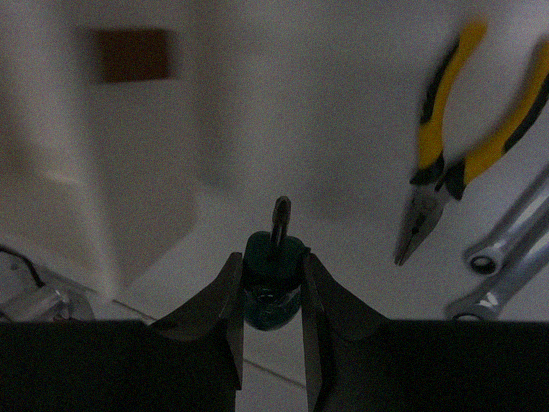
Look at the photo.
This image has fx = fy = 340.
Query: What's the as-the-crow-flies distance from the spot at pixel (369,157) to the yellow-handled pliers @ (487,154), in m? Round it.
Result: 0.07
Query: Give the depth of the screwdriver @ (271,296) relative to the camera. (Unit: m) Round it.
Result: 0.13
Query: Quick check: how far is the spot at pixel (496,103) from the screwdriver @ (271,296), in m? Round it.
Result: 0.17
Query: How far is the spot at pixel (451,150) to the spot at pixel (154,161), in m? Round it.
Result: 0.18
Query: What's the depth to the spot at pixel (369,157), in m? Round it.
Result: 0.24
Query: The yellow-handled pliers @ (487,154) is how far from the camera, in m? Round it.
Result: 0.20
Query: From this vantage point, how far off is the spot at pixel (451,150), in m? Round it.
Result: 0.21
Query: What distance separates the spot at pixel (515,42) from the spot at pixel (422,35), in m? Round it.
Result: 0.05
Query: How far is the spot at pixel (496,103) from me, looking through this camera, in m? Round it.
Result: 0.19
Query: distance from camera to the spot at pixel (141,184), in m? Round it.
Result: 0.18
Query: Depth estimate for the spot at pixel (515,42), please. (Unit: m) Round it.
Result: 0.18
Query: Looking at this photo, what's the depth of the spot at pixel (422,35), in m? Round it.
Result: 0.19
